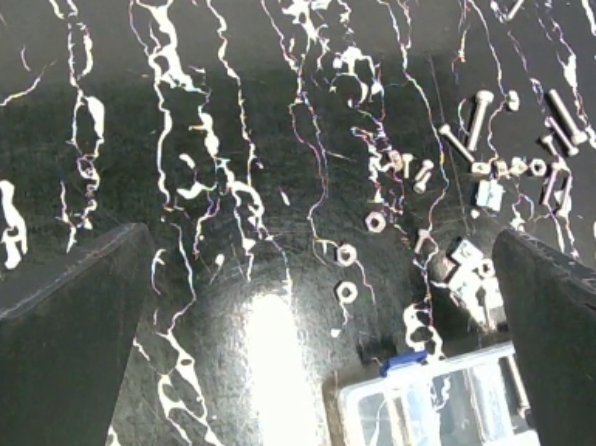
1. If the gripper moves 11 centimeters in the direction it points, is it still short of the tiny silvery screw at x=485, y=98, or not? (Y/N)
Y
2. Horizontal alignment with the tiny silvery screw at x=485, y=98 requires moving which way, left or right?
right
